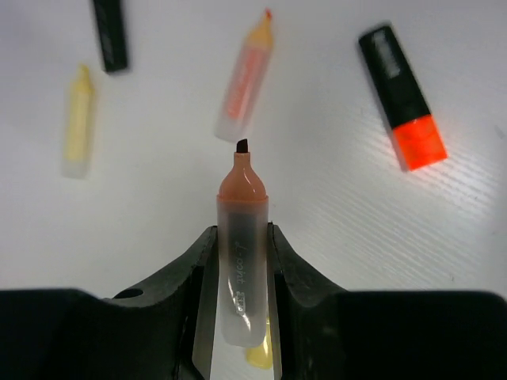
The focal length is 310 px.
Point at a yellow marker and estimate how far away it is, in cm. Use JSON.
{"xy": [76, 150], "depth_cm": 27.8}
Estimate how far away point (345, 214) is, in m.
0.23
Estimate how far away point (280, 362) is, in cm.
7.0
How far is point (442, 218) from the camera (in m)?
0.22
